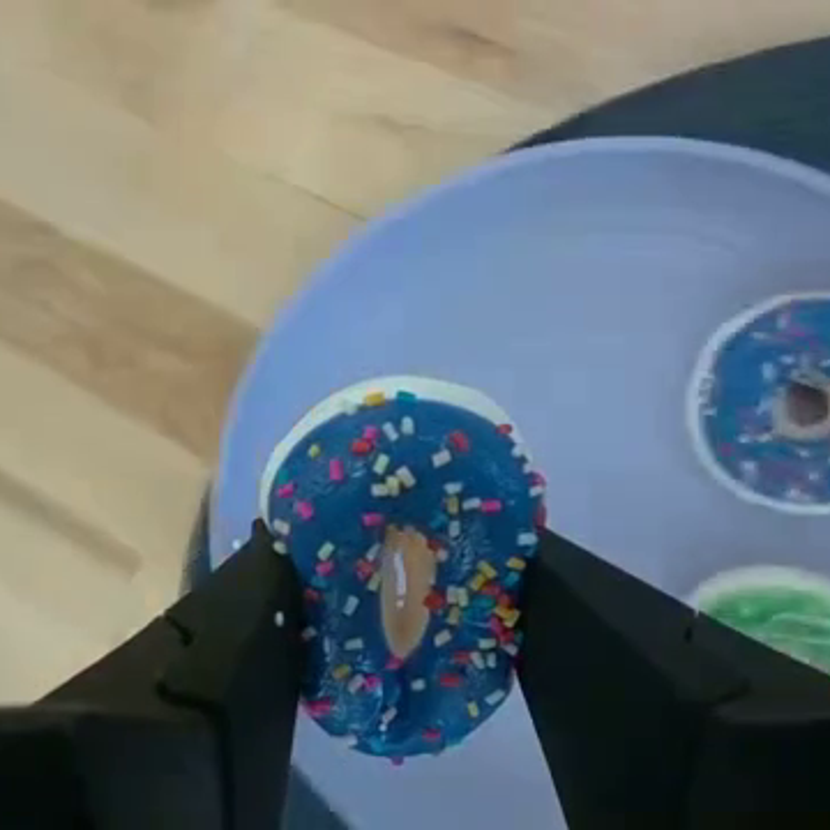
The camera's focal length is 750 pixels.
[INFO] estimated depth of the blue-iced donut at (400,471): 3.5in
[INFO] estimated width of the blue-iced donut at (400,471): 1.1in
[INFO] the blue-iced donut at (400,471) actual length: 1.8in
